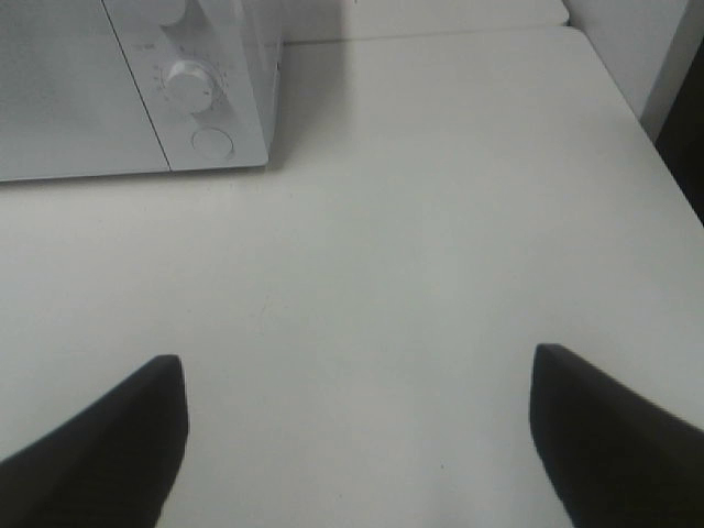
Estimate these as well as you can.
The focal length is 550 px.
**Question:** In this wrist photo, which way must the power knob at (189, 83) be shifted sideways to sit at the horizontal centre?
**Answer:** right

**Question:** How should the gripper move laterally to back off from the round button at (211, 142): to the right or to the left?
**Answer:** right

